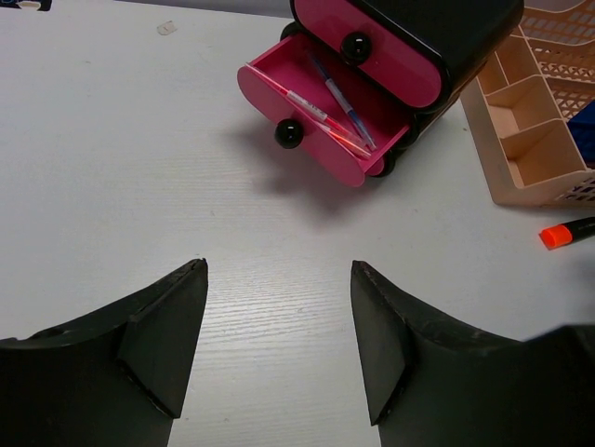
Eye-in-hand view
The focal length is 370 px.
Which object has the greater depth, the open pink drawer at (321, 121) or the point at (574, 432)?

the open pink drawer at (321, 121)

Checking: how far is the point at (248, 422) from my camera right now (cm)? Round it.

33 centimetres

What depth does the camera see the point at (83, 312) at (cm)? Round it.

34 centimetres

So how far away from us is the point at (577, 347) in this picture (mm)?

35 millimetres

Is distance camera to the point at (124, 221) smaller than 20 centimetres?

no

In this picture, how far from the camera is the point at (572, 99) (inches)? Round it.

21 inches

